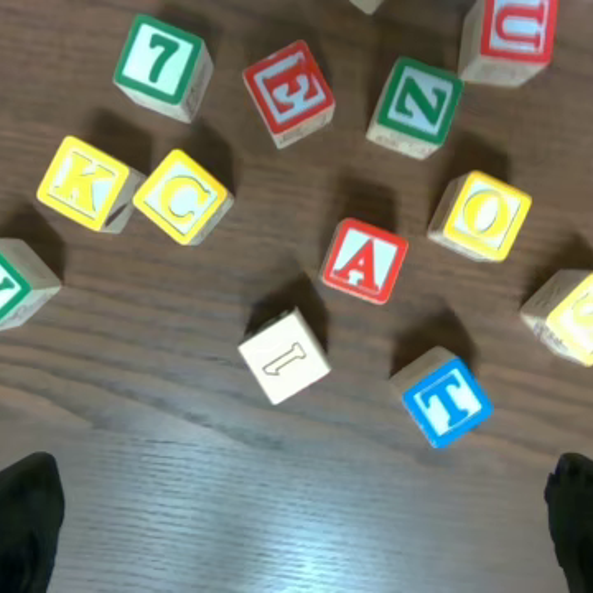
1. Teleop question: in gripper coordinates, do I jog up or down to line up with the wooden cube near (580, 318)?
Shift down.
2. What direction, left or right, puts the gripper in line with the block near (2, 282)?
From what I can see, left.
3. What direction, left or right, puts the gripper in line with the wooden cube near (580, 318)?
From what I can see, right.
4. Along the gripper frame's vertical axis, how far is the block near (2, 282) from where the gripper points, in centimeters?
The gripper should go 2.0 centimeters down.
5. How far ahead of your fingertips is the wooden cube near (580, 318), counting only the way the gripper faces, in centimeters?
13.0 centimeters or so.
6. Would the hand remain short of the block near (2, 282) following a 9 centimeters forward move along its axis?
yes
